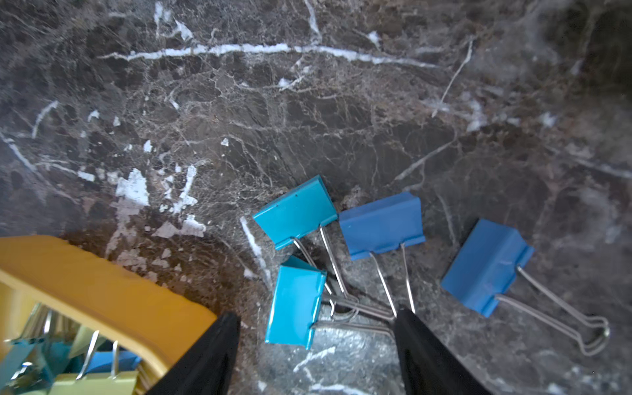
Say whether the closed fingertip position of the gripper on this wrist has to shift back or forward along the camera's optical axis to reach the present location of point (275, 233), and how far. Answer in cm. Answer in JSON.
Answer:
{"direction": "forward", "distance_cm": 6.2}

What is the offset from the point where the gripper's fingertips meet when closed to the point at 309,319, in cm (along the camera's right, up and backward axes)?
(-0.3, -2.6, -5.5)

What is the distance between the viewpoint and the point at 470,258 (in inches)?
5.48

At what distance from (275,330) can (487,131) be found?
18.9 centimetres

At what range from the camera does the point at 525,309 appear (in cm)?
14.5

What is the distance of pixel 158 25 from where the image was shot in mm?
185

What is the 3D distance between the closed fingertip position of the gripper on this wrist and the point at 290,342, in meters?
0.07

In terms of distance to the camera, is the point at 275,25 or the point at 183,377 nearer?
the point at 183,377

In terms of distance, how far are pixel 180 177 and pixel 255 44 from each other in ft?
0.38

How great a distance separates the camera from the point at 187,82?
182 mm

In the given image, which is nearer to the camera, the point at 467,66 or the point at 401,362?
the point at 401,362

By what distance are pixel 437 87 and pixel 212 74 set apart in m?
0.17

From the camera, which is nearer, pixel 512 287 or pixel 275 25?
pixel 512 287

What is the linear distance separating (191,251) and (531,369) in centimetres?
25.7

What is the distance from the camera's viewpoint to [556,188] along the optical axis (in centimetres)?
14.2

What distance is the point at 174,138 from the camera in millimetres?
184

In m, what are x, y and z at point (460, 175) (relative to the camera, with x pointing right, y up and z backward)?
(0.101, 0.014, -0.151)

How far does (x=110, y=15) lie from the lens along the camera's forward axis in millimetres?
192

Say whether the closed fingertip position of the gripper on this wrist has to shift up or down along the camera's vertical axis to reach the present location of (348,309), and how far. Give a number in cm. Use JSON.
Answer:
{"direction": "down", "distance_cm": 2.6}

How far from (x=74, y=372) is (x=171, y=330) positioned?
13.0 cm

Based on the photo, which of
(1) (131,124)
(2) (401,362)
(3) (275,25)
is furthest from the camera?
(1) (131,124)

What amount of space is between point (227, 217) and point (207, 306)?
0.234ft

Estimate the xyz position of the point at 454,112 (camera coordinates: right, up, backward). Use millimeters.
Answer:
(96, 55, -151)

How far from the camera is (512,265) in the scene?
0.14 m

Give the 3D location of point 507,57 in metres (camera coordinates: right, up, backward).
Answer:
(0.128, 0.087, -0.145)

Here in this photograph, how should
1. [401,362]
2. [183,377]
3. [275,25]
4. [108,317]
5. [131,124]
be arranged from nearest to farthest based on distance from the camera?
[183,377], [401,362], [108,317], [275,25], [131,124]

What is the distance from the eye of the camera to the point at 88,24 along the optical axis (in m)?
0.20
